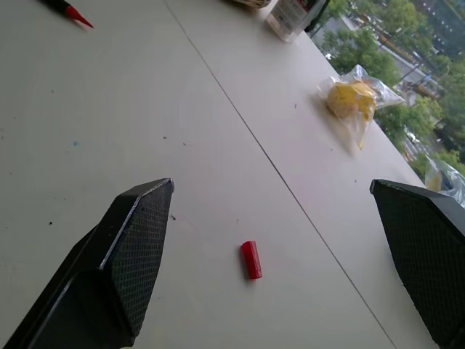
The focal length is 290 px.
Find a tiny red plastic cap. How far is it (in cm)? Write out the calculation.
Pixel: (249, 250)
Opposite edges: (247, 241), (257, 278)
Apparent size = √((257 − 247)² + (278 − 241)²) = 38 px
Real size ≈ 2.8 cm
Depth = focal length × real size / apparent size = 290 × 2.8 / 38 = 21.4 cm
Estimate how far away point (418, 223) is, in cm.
7.5
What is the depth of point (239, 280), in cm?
20.5
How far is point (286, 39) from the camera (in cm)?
53.5
